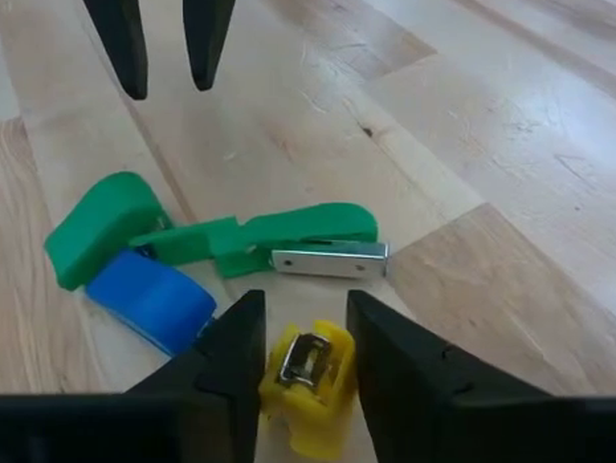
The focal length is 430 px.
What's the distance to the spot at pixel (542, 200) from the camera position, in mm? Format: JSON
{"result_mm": 148}
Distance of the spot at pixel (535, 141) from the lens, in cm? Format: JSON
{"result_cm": 16.4}
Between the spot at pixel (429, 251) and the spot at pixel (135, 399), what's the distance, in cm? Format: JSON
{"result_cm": 11.7}
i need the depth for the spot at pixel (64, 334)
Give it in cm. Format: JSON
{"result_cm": 12.4}
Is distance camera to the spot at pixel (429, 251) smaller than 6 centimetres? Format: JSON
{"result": false}
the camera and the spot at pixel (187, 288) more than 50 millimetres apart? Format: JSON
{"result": true}
